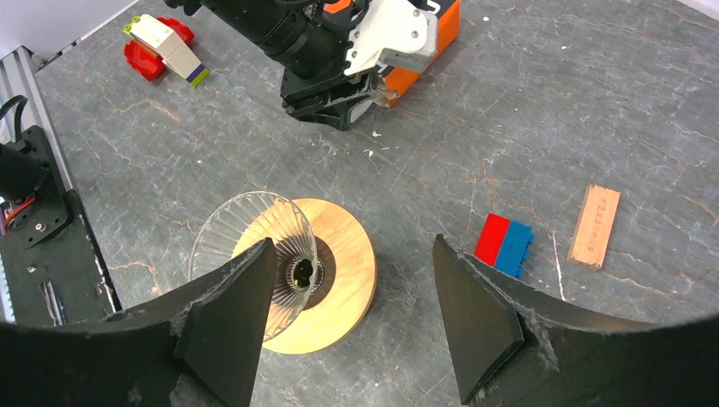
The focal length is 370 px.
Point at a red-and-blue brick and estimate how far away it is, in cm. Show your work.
Location: (505, 241)
Edges: (480, 237), (527, 253)
Size in pixels = sqrt((527 - 480)**2 + (253 - 237)**2) = 50 px
Physical size ~ 4.1 cm
Depth = focal length * physical size / size in pixels = 370 * 4.1 / 50 = 30.3 cm
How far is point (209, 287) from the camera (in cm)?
9.3
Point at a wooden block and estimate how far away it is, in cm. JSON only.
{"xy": [588, 249], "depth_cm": 31.8}
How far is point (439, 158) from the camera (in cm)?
39.4
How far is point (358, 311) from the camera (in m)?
0.261
